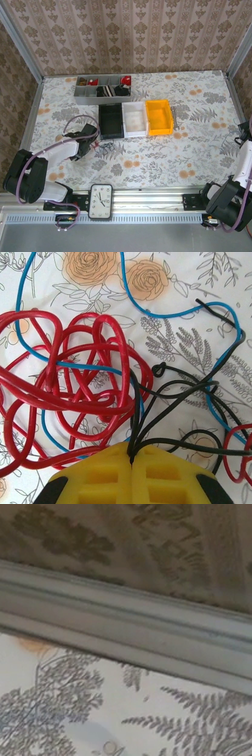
Operator: Which one is less deep in the scene, the spot at (x=141, y=740) or the spot at (x=46, y=629)?
[A] the spot at (x=46, y=629)
[B] the spot at (x=141, y=740)
Robot: [B]
Operator: What's the straight distance from the spot at (x=139, y=679) over to the spot at (x=46, y=629)?
[A] 7.0 cm
[B] 2.5 cm
[C] 4.2 cm
Robot: [A]
Operator: With the spot at (x=230, y=548) as zero, what's the depth of the spot at (x=139, y=679)?
[A] 2.2 cm
[B] 3.2 cm
[C] 4.6 cm
Robot: [C]
Operator: Estimate depth: the spot at (x=160, y=538).
[A] 63.4 cm
[B] 23.3 cm
[C] 38.4 cm
Robot: [B]
Operator: Compute the depth of the spot at (x=62, y=550) in camera coordinates.
[A] 41.7 cm
[B] 29.4 cm
Robot: [B]
Operator: Tell me how far into the scene the spot at (x=138, y=568) sits, measured from the camera.
[A] 28.2 cm
[B] 49.6 cm
Robot: [A]
Operator: How far would I have to move to get from the spot at (x=230, y=548) to the spot at (x=138, y=568) in a straight line?
[A] 15.5 cm
[B] 7.3 cm
[C] 3.5 cm
Robot: [B]
